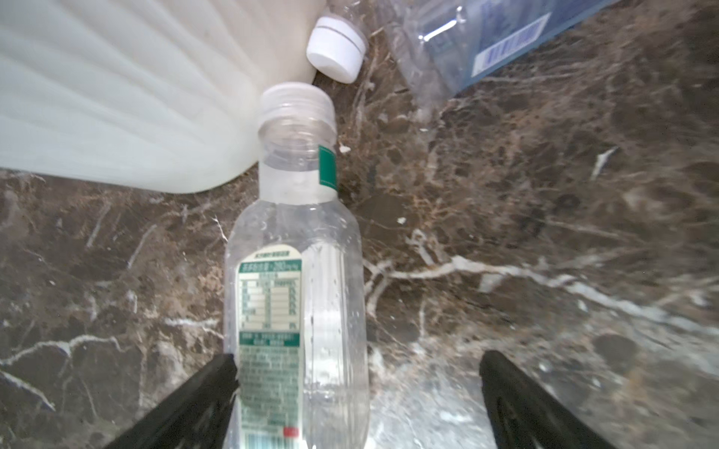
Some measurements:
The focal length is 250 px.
Does `assert z(the white-capped bottle at pixel (296, 331)) >= z(the white cap at pixel (338, 44))` pass, with z the distance along the camera's optical axis?
a: no
b: yes
a: no
If y counts upward from the bottom of the image, does max(y of the white-capped bottle at pixel (296, 331), y of the white cap at pixel (338, 44)) equal the y of the white-capped bottle at pixel (296, 331)?
a: no
b: yes
a: no
